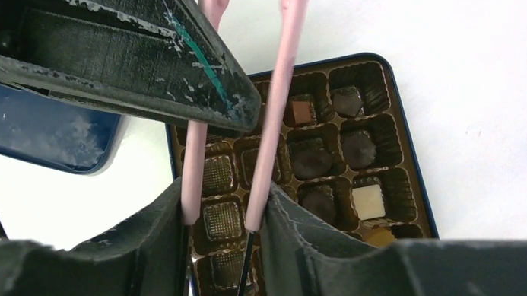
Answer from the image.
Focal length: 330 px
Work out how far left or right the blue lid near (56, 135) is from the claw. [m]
Roughly 0.167 meters left.
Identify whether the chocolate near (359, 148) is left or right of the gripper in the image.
That's right.
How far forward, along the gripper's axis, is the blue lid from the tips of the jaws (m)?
Approximately 0.132 meters.
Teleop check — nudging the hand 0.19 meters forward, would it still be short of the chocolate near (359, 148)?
no
